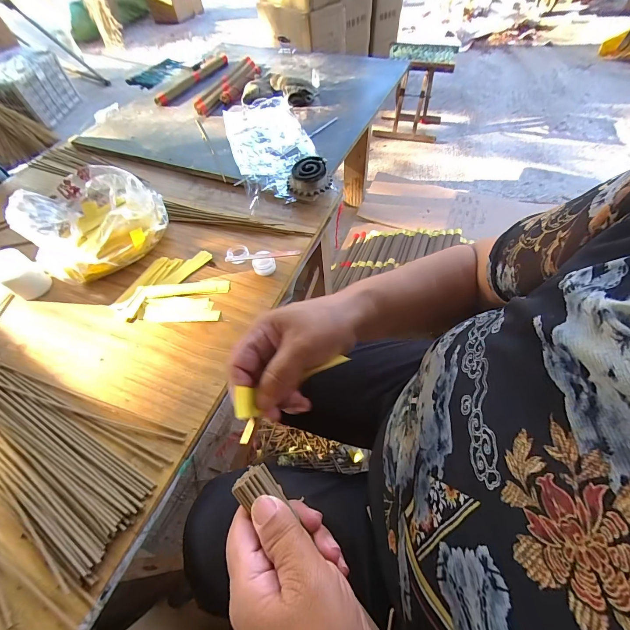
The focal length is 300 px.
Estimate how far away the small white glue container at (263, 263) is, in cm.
50.4
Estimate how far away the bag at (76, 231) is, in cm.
53.7
